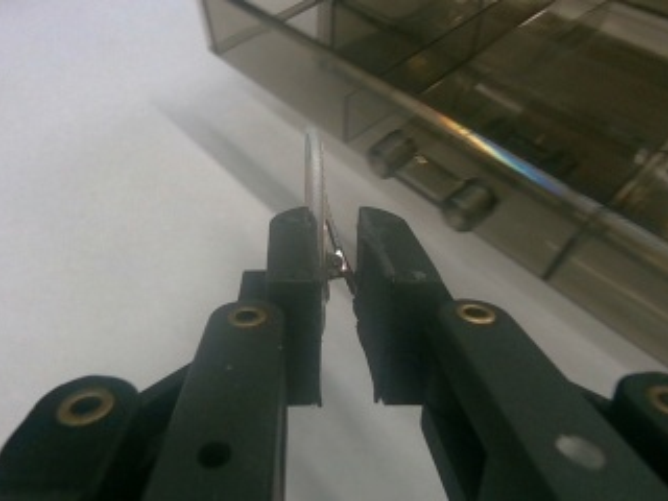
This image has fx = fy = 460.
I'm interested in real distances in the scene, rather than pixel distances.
Distance from pixel 136,481 to pixel 243,38?
~5.4 in
Distance from pixel 554,358 to pixel 44,142?
~8.4 in
Distance from pixel 107,433 to pixel 130,284?
~4.2 in
How big is the depth gap between pixel 161,168 and pixel 554,358?
~1.5 in
is pixel 243,38 nearer to camera compared to pixel 44,142
Return a boolean.
True
